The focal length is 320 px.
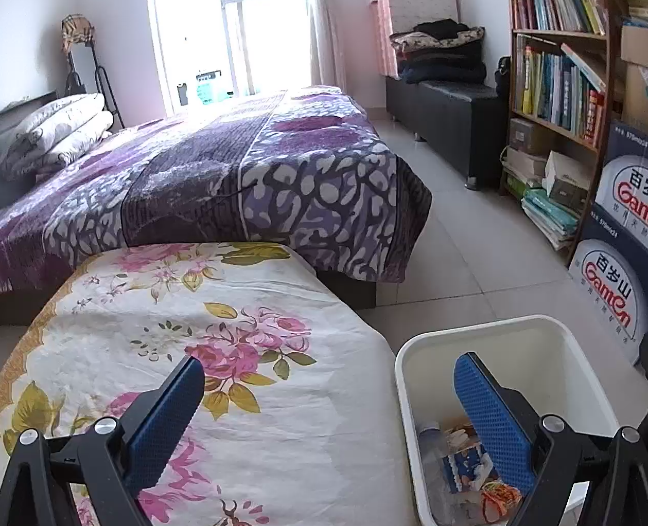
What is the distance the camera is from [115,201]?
0.55 meters

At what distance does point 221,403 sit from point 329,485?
134 mm

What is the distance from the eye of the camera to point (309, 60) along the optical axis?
2007mm

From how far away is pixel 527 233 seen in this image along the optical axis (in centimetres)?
90.5

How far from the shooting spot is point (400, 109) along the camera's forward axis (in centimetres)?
189.1

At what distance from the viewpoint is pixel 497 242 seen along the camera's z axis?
0.88 meters

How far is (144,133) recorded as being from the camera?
128.5 centimetres

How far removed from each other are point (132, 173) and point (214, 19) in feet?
7.30

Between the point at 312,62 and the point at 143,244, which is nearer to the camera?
the point at 143,244

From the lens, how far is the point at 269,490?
0.21 metres

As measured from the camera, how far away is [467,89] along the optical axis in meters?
1.11

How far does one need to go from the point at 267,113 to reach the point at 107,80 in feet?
7.20

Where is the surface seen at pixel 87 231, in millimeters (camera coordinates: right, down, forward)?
(-514, -73, 547)

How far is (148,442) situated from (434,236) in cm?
96.7

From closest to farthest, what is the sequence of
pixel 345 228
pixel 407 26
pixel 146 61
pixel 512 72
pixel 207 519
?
pixel 207 519
pixel 345 228
pixel 512 72
pixel 407 26
pixel 146 61

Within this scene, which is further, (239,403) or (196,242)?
(196,242)

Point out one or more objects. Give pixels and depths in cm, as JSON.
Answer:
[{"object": "purple-covered bed", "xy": [213, 179], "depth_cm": 53.8}]

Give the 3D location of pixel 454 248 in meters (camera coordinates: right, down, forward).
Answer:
(0.380, -0.044, 0.874)
